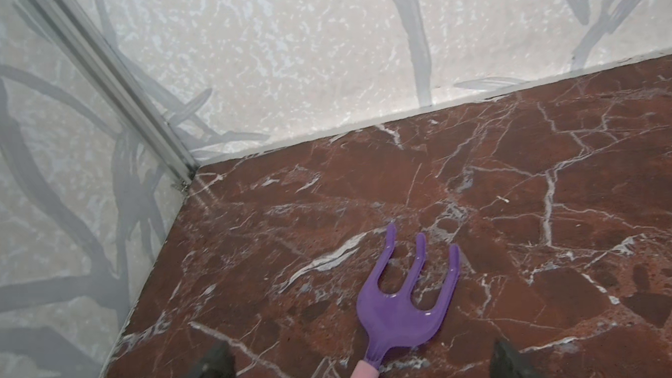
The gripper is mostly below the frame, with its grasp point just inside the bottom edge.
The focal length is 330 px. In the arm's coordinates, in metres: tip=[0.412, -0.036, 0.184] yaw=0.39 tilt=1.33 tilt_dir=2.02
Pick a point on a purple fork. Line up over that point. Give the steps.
Purple fork: at (401, 301)
Going straight down, the gripper lands: below the picture
Gap right in the picture ≈ -0.003 m
Gap up in the picture ≈ 0.105 m
Picture right, in the arm's axes = (cos(yaw), sin(yaw)) = (cos(0.39), sin(0.39)) = (0.925, 0.380)
Picture up, in the arm's axes = (-sin(yaw), cos(yaw)) = (-0.380, 0.925)
Move = gap right × picture right + gap up × picture up = -0.003 × (0.925, 0.380) + 0.105 × (-0.380, 0.925) = (-0.043, 0.096) m
New position = tip + move = (0.412, -0.036) + (-0.043, 0.096) = (0.369, 0.060) m
Distance to move = √((-0.043)² + 0.096²) = 0.105 m
Lined up to begin with (within 0.02 m)? 0.105 ≥ 0.02, so no
